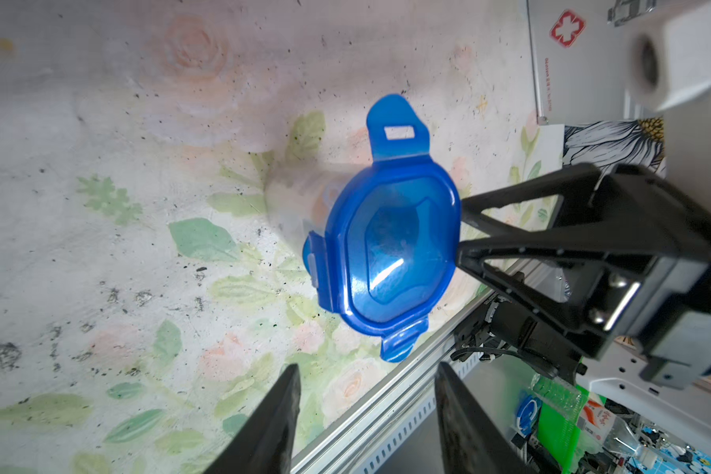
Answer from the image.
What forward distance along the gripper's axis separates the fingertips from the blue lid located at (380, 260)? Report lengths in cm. 4.6 cm
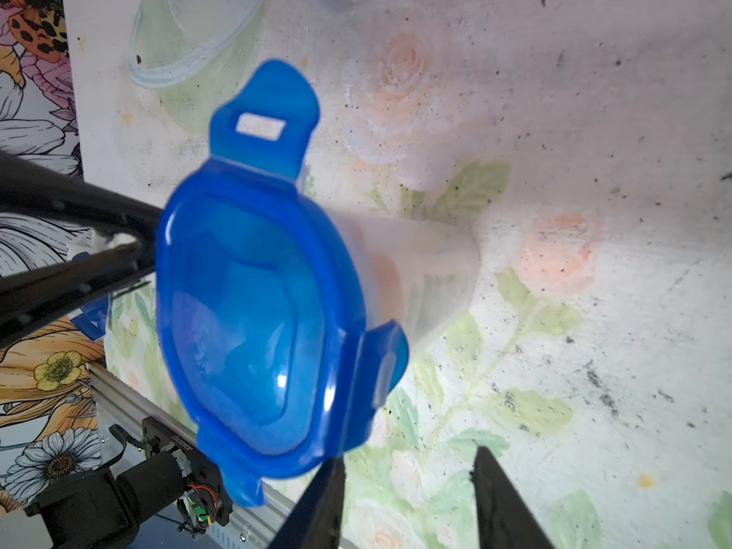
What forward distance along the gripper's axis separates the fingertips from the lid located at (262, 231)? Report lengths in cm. 2.3 cm
